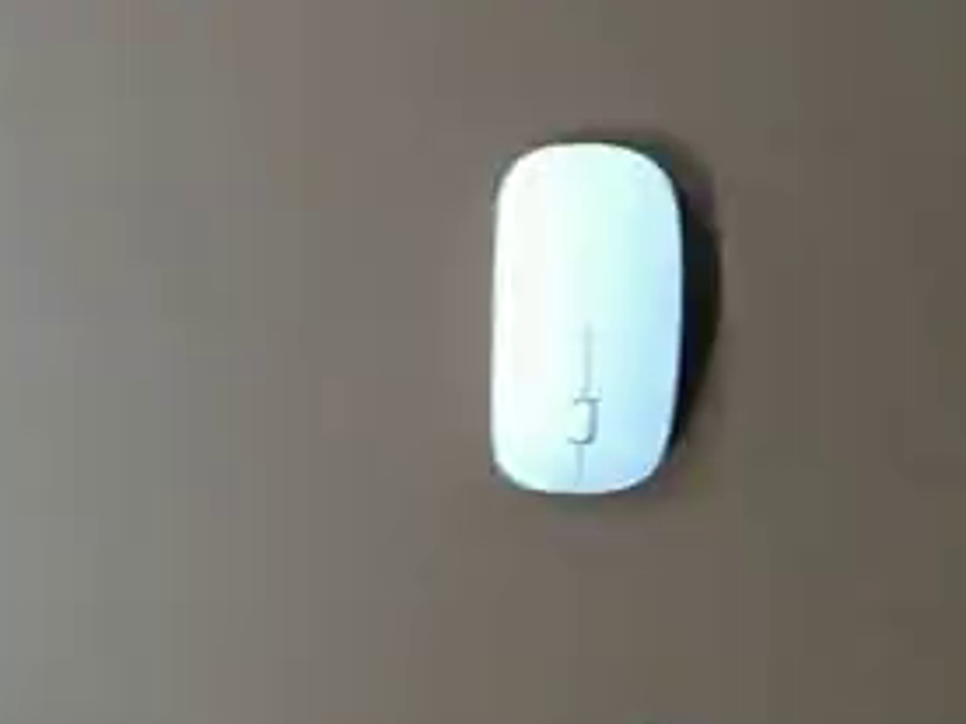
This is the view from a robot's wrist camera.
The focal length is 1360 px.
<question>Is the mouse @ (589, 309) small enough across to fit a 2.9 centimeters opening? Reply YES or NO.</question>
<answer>NO.</answer>
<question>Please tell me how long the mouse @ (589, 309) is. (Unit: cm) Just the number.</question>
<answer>11.1</answer>
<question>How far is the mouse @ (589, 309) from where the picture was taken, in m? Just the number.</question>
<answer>0.418</answer>
